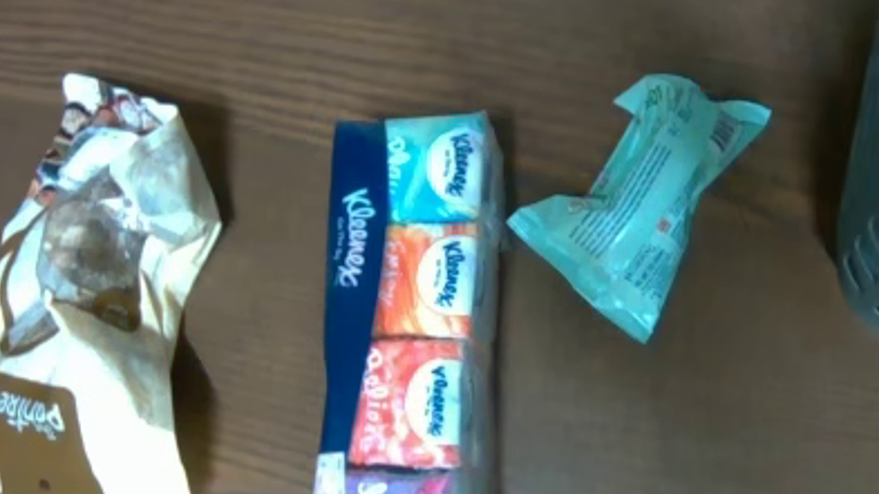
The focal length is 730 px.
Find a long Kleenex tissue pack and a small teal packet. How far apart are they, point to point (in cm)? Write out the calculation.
Long Kleenex tissue pack: at (403, 416), depth: about 30.3 cm
Small teal packet: at (638, 195), depth: about 33.3 cm
Difference in the image plane: about 14.2 cm
Depth difference = 33.3 - 30.3 = 3.0 cm
Straight-line distance = sqrt(difference in the image plane^2 + depth difference^2) = sqrt(14.2^2 + 3.0^2) = 14.5 cm
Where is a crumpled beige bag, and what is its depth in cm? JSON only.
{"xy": [88, 305], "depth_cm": 35.2}
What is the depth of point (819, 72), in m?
0.38
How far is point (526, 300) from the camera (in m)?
0.37
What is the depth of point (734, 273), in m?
0.36
